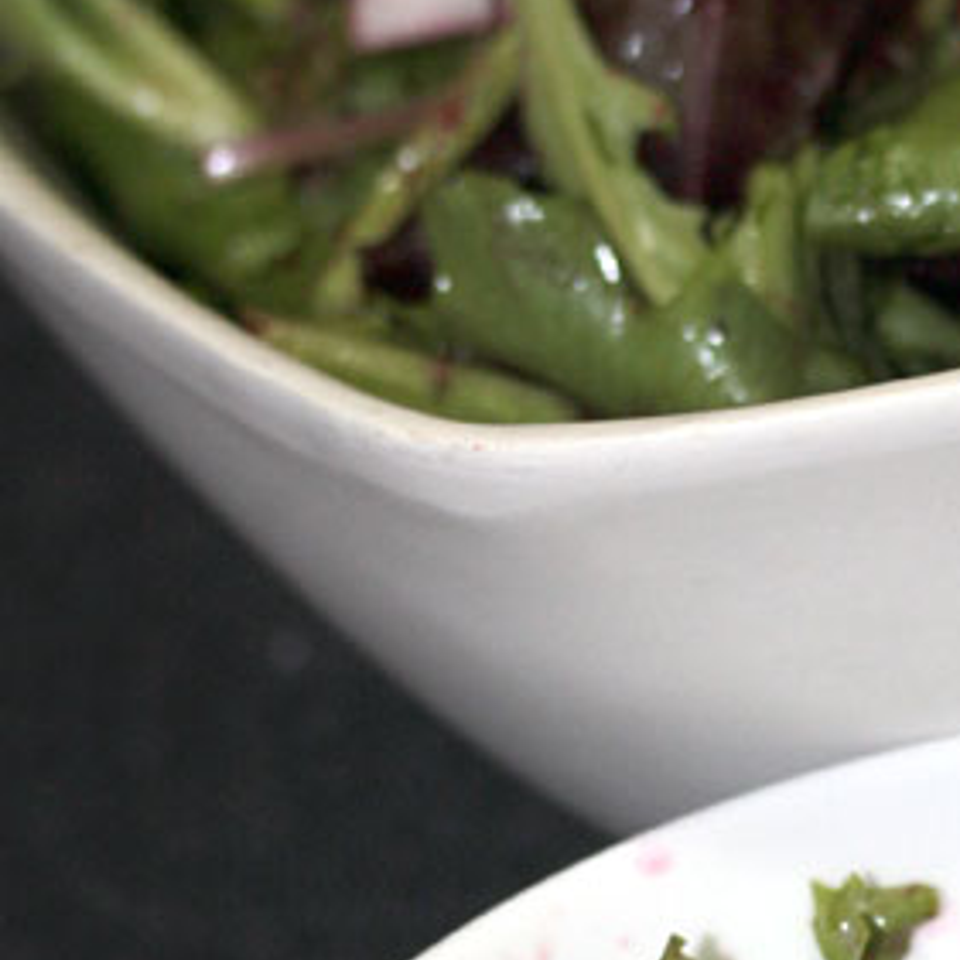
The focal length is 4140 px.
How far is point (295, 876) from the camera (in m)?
0.435
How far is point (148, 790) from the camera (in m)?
0.455
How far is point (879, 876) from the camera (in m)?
0.350
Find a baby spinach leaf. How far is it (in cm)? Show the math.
Pixel: (596, 319)
Opposite edges: (428, 244), (852, 384)
Size in the image = √((852 - 428)² + (384 - 244)²) = 447 px
Physical size ≈ 4.0 cm
Depth = focal length · physical size / size in the image = 4140 · 4.0 / 447 = 37.0 cm
